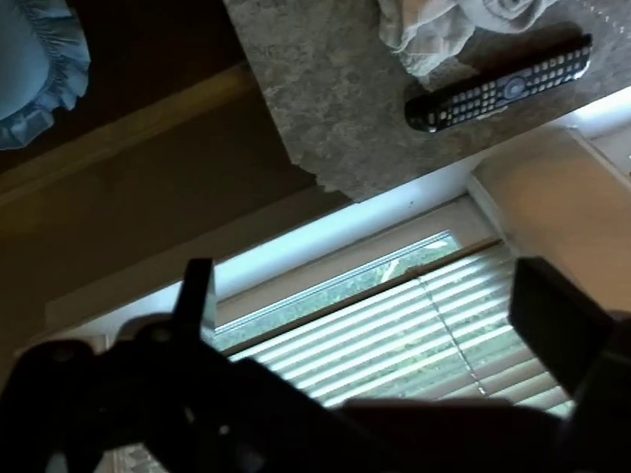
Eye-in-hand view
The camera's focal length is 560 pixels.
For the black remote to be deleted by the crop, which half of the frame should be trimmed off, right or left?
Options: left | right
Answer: right
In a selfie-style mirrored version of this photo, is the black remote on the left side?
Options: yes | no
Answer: yes
